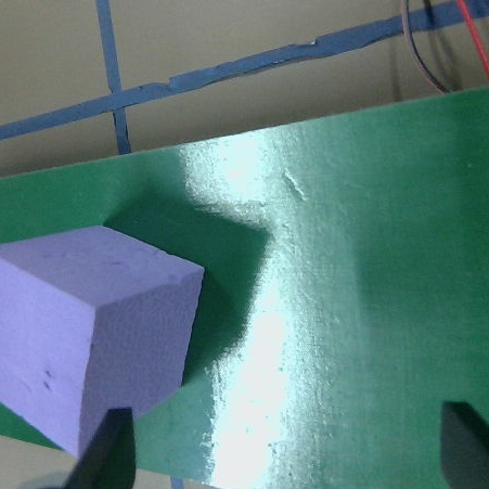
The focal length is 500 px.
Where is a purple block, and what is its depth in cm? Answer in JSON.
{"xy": [87, 309], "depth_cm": 16.0}
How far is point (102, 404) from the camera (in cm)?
17.6
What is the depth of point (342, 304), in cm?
17.7
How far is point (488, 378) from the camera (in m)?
0.155
